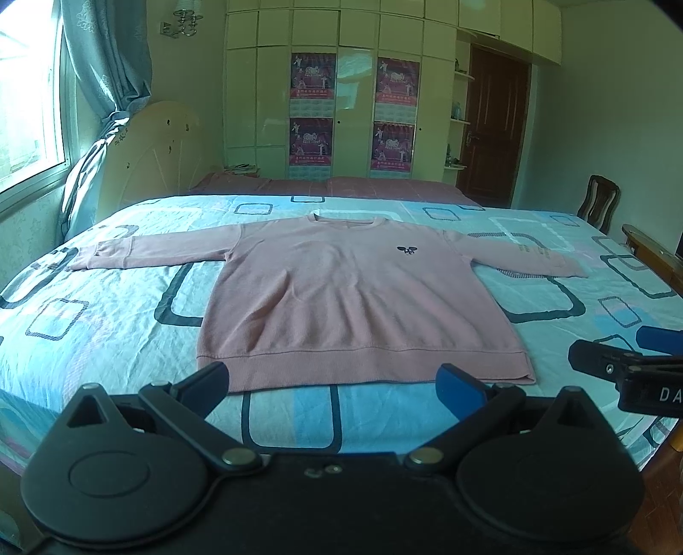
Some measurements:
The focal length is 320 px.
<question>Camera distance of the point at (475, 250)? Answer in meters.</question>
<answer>0.711</answer>
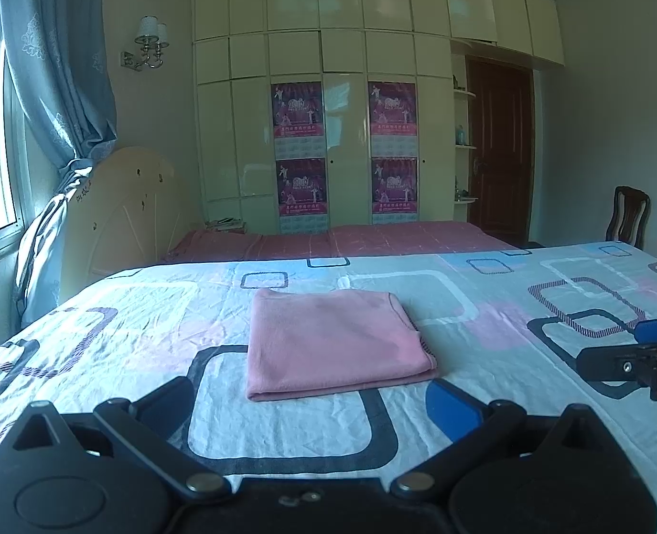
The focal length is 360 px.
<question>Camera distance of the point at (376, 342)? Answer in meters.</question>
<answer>0.498</answer>
